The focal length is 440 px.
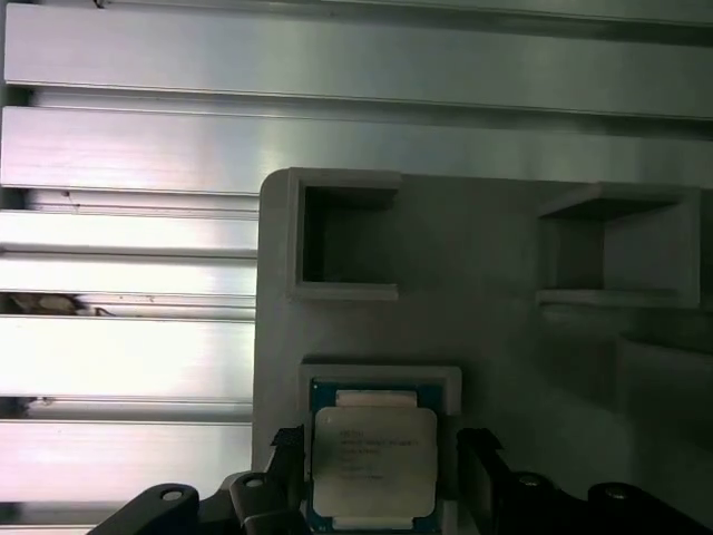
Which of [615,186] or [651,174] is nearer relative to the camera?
[615,186]

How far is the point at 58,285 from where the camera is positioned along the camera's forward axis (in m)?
0.168

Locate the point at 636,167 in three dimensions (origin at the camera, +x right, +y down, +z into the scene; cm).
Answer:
(11.5, -4.3, 17.9)

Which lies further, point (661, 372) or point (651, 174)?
point (651, 174)

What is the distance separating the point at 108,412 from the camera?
6.66 inches

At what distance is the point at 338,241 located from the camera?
167mm

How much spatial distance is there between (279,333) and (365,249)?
0.046m

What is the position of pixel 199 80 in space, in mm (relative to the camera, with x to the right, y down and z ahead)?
(-61, -75, 171)

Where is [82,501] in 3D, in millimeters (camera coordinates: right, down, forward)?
(-105, 88, 168)

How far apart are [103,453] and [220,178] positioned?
11.5 centimetres

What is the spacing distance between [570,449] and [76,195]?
0.714 feet

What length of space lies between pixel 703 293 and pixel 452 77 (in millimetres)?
131

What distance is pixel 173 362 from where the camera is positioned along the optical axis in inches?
6.67

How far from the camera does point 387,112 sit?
176 mm

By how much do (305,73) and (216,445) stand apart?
0.490 feet

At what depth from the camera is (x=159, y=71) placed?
0.170 metres

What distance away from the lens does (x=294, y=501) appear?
0.123 m

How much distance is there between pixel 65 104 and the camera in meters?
0.171

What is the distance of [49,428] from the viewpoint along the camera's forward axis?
6.57 inches

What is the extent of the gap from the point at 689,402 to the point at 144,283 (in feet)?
0.642

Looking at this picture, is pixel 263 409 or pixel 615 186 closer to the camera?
pixel 615 186
